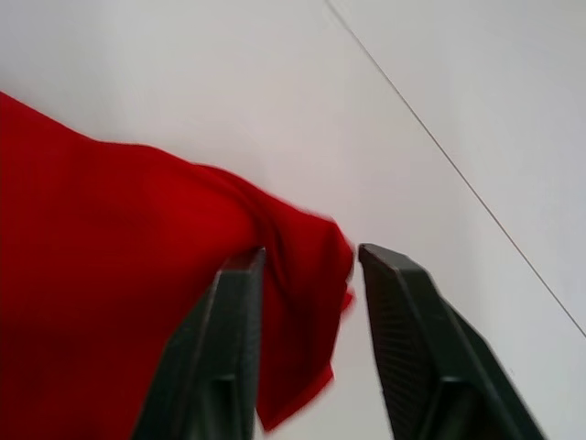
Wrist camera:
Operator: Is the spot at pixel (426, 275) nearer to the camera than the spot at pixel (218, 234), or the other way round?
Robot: the spot at pixel (426, 275)
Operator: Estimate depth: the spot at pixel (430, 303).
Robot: 6.8 cm
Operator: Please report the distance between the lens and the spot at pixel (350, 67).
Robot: 17.9 cm
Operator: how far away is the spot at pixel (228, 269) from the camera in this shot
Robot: 7.9 cm
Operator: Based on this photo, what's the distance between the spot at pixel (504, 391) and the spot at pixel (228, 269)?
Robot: 5.6 cm
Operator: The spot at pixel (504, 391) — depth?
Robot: 6.0 cm
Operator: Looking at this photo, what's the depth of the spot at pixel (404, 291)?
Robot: 7.0 cm
